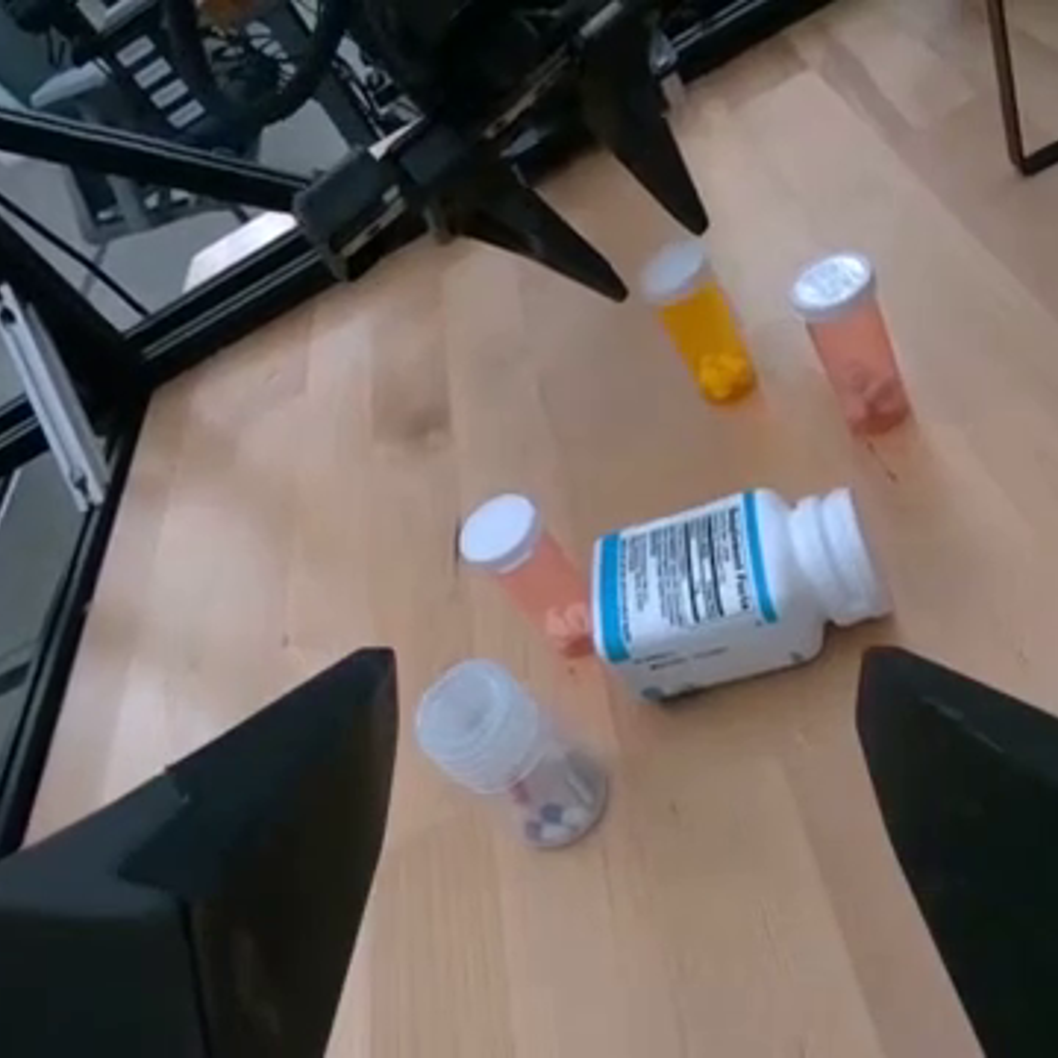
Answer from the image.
the white bottle @ (724, 583) est. width = 0.052m
true width of the pink bottle @ (836, 289) = 0.023m
the small orange bottle @ (686, 295) distance from lens = 0.347m
the white bottle @ (724, 583) tip-to-tip length = 0.081m
